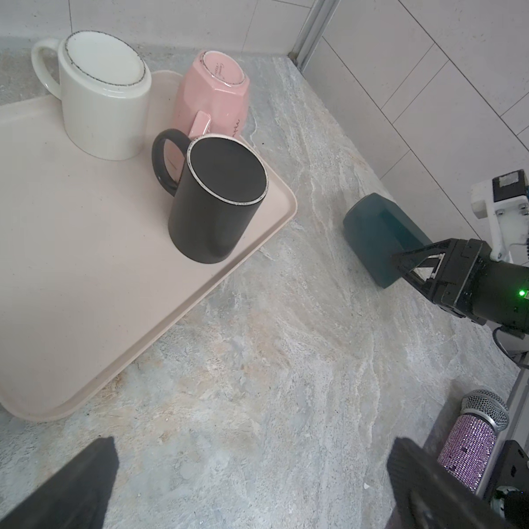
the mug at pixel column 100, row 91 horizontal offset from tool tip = 0.141 m left
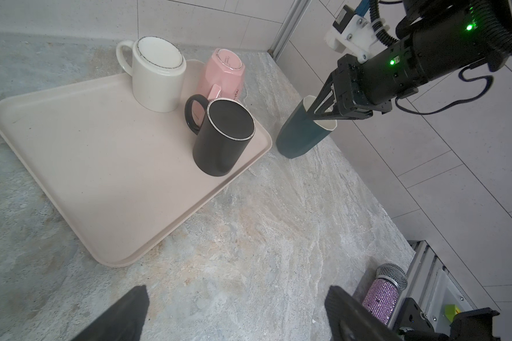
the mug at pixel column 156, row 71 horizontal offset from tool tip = 0.125 m left
